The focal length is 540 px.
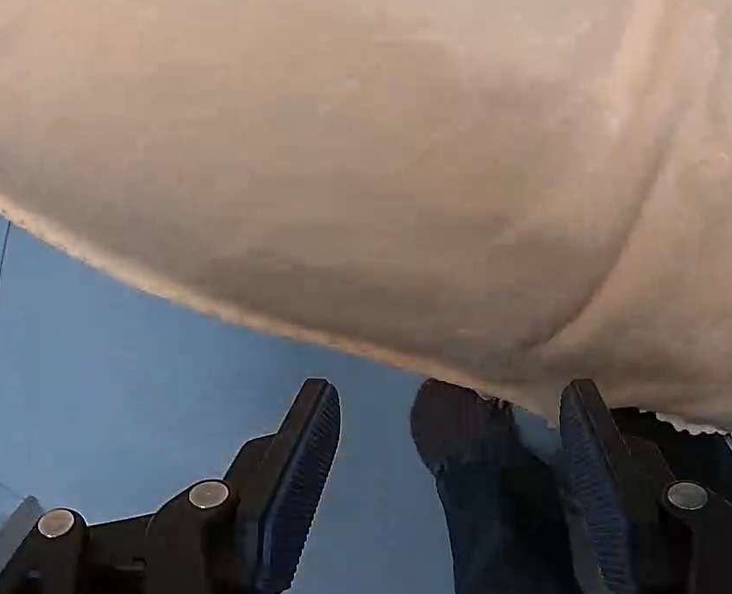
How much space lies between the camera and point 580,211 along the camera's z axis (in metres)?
0.168

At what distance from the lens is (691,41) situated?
0.173 m

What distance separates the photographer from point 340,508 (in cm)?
64.9

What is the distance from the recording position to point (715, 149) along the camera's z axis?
0.166 meters

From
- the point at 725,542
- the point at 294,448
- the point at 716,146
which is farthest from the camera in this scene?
the point at 716,146

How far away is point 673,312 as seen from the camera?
0.183m

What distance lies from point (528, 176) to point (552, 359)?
0.088 metres

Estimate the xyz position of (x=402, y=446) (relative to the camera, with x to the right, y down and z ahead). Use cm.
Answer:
(4.1, 18.3, 64.3)

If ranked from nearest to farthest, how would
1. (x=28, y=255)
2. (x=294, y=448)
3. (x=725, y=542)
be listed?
(x=725, y=542), (x=294, y=448), (x=28, y=255)

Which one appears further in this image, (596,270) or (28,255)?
(28,255)

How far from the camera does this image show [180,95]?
0.175 metres

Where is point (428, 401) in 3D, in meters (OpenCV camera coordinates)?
(0.073, 0.126, 0.635)

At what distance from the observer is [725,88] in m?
0.170

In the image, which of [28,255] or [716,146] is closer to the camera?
[716,146]

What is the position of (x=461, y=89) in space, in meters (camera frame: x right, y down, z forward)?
(0.031, -0.069, 0.169)

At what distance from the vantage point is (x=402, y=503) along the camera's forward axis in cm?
64.7

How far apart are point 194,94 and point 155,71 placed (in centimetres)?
1.9

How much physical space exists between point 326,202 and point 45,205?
145mm

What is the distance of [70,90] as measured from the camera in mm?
180

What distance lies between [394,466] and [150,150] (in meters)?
0.540

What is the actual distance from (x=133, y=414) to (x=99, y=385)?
61mm

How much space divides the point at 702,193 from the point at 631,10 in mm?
80

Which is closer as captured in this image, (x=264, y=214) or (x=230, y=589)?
(x=230, y=589)
